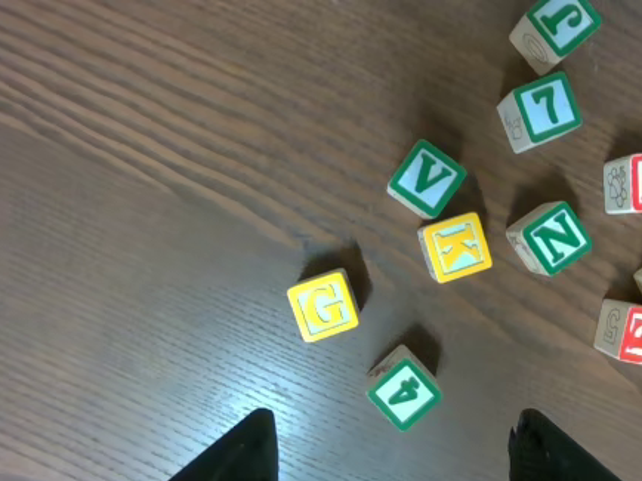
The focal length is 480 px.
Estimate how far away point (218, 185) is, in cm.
27.1
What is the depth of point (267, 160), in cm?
27.1
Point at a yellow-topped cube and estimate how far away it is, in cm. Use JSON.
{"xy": [320, 296], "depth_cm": 24.7}
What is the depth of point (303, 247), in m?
0.28
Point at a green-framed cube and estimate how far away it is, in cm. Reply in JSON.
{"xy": [428, 178], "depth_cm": 24.6}
